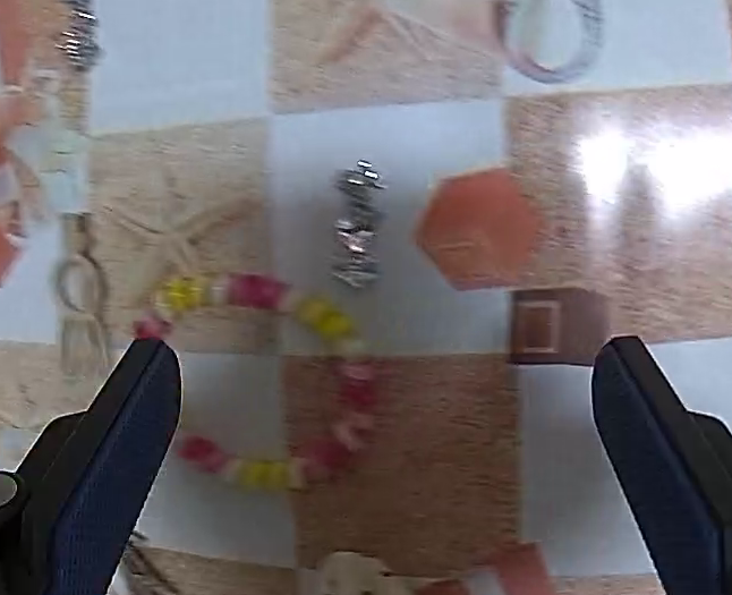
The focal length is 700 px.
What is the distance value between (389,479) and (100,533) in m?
0.114

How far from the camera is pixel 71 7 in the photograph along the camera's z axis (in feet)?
0.661

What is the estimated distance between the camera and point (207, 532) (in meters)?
0.205

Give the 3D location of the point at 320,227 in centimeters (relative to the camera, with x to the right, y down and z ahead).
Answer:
(-1.2, -1.9, 18.8)

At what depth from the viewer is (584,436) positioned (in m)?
0.176

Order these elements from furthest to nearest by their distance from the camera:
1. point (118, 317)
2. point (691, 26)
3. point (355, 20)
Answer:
point (118, 317), point (355, 20), point (691, 26)

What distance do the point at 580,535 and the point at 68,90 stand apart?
20.4 cm

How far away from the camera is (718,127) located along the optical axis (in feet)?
0.526

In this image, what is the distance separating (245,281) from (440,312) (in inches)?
2.16

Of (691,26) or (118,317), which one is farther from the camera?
(118,317)

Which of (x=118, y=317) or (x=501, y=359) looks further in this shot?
(x=118, y=317)

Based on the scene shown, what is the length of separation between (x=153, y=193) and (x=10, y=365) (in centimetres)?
8.4

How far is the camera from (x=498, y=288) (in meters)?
0.178

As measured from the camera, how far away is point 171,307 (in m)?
0.200

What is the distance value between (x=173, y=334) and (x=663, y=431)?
0.486 feet

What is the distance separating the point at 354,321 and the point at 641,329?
0.249 ft

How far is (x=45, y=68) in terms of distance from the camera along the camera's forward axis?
0.205m

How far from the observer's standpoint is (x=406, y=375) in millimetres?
186

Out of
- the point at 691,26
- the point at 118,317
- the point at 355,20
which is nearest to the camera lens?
the point at 691,26

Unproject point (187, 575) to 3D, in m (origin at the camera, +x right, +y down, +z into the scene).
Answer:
(-0.057, 0.091, 0.209)

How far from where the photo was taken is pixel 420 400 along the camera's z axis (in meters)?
0.186

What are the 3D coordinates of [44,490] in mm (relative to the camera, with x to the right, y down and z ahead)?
(-40, 26, 80)

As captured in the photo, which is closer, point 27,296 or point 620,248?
point 620,248
